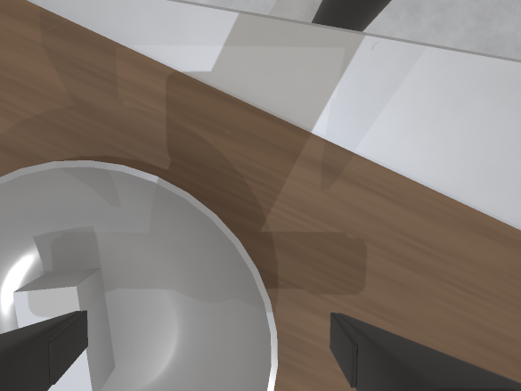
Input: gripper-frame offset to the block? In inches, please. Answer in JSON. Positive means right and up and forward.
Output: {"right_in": -2.7, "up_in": 0.0, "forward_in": 1.4}
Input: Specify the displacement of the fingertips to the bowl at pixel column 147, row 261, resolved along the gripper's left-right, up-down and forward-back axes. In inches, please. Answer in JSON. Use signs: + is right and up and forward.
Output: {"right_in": -1.5, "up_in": 0.5, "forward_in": 2.8}
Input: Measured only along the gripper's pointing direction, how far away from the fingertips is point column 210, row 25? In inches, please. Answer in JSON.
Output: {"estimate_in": 2.8}
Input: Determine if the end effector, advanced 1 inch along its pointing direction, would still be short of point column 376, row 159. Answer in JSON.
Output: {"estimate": true}
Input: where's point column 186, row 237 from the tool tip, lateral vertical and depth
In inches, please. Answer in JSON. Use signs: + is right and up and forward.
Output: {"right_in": -0.6, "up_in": 1.1, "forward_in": 2.3}
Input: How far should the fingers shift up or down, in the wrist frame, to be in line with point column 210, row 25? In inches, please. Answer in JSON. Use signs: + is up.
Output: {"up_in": 5.3}
